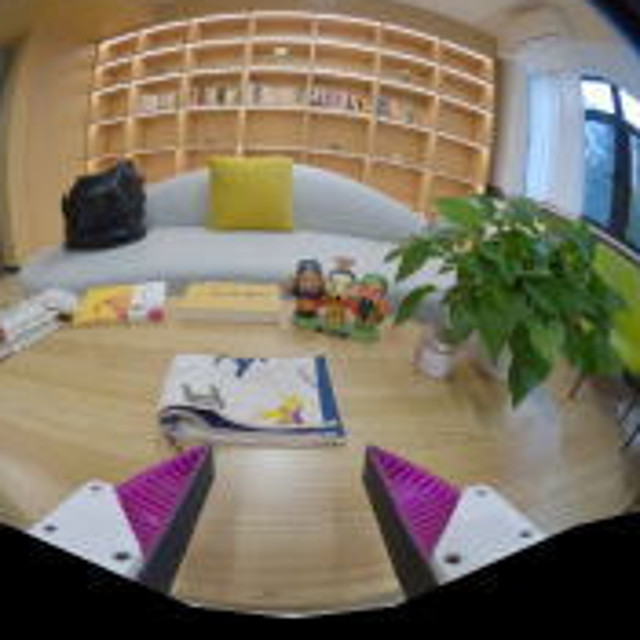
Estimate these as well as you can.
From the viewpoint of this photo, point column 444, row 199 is 42 centimetres away.
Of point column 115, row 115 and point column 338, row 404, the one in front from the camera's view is point column 338, row 404.
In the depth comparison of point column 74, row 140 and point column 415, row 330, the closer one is point column 415, row 330.
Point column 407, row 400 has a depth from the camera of 48 centimetres.
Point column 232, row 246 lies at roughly 118 centimetres from the camera.
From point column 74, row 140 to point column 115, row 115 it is 55 centimetres.
